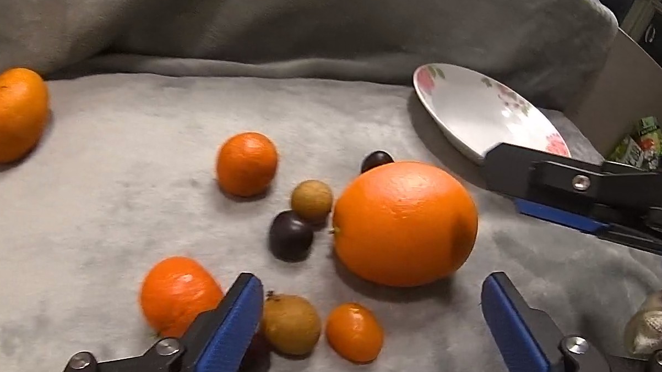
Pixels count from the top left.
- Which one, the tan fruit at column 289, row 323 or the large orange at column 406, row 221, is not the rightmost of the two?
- the tan fruit
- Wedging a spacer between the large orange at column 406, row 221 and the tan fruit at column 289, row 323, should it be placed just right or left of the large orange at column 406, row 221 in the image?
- left
